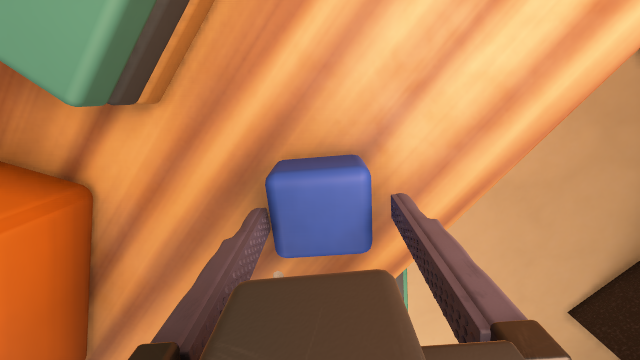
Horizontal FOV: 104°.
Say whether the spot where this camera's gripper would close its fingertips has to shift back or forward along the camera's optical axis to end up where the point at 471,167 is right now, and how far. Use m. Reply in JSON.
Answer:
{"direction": "forward", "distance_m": 0.021}

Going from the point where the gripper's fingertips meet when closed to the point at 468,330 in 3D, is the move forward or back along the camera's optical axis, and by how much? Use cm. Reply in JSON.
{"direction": "back", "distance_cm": 9.3}

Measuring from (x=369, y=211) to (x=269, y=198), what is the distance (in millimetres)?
61

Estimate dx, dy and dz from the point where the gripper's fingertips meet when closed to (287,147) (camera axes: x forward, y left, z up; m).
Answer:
(0.017, 0.030, 0.045)

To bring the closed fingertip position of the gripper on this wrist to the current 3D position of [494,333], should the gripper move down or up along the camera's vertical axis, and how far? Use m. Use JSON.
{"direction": "down", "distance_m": 0.019}

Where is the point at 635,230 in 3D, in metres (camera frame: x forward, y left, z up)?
(1.023, -1.282, -0.205)

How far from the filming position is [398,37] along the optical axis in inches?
6.36

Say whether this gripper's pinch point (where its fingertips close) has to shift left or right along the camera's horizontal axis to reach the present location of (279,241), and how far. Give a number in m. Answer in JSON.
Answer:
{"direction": "left", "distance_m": 0.031}

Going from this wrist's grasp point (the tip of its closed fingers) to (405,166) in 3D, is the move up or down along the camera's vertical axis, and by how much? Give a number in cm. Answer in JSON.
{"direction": "up", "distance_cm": 3.2}

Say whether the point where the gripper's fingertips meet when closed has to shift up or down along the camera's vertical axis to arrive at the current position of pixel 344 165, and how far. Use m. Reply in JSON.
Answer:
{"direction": "up", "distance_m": 0.030}

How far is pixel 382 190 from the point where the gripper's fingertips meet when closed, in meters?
0.05

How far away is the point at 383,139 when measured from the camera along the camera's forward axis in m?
0.18

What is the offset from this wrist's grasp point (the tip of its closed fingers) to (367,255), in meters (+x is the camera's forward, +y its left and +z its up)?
(0.046, -0.034, -0.042)

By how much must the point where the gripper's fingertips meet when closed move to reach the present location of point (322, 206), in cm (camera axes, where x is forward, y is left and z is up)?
(-1.7, 0.4, 0.6)

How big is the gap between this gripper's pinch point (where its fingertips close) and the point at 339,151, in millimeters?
47

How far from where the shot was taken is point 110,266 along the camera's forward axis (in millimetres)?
219

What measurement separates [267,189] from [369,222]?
0.215ft

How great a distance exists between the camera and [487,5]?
15.5cm

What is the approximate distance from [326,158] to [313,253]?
63 mm

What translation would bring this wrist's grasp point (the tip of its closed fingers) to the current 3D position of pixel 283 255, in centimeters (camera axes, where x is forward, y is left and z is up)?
(-0.5, 2.9, -2.7)
